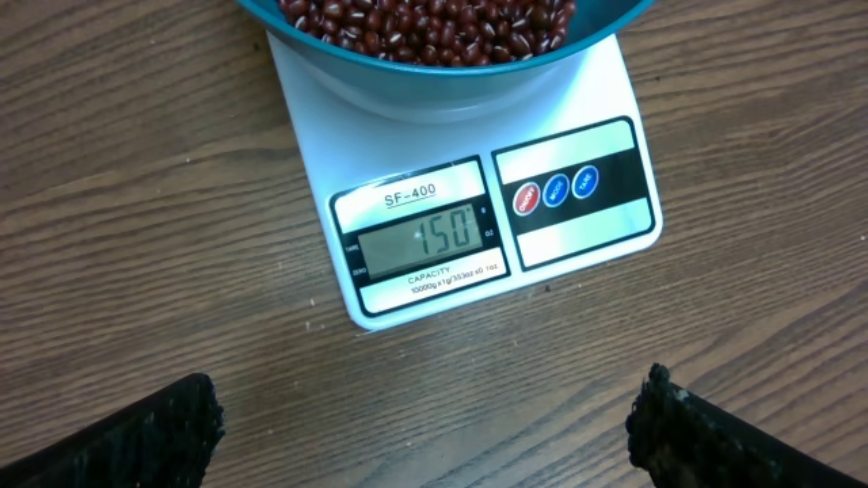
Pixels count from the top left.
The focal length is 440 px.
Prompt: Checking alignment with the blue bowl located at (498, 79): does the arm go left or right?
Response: To bring the tool in line with the blue bowl located at (498, 79), nudge it right.

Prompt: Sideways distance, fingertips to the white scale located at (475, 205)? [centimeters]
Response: For the fingers to line up with the white scale located at (475, 205), the hand should shift 1.8 centimeters right.

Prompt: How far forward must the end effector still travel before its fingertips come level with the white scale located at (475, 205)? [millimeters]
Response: The remaining forward travel before the fingers are even with the white scale located at (475, 205) is 113 millimeters.

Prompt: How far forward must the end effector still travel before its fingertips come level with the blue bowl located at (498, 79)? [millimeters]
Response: Counting only the direction the gripper points, the blue bowl located at (498, 79) is ahead of the jaw tips by 61 millimeters.

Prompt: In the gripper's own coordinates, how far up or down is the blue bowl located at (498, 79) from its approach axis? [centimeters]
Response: In gripper coordinates, the vertical correction needed to align with the blue bowl located at (498, 79) is 6.0 centimeters up.

